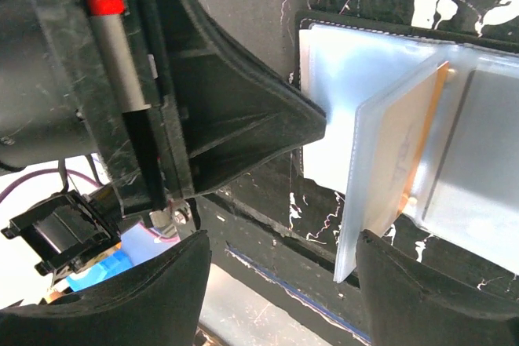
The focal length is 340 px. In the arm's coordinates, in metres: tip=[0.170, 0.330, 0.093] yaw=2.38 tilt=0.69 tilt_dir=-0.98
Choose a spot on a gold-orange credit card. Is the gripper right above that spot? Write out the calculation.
Gold-orange credit card: pixel (417, 125)
Spot straight below the gripper: (360, 159)
Error right in the picture ≈ 0.029 m
Error up in the picture ≈ 0.041 m
Picture right, in the arm's axes = (cos(yaw), sin(yaw)) = (cos(2.38), sin(2.38)) = (-0.724, 0.690)
Picture up, in the arm's axes = (-sin(yaw), cos(yaw)) = (-0.690, -0.724)
Move = error right × picture right + error up × picture up = 0.029 × (-0.724, 0.690) + 0.041 × (-0.690, -0.724) = (-0.049, -0.010) m
Target = tip + move = (0.170, 0.330) + (-0.049, -0.010) = (0.121, 0.320) m
Distance to move = √((-0.049)² + (-0.010)²) = 0.050 m
Lined up (within 0.02 m)? 0.050 ≥ 0.02, so no
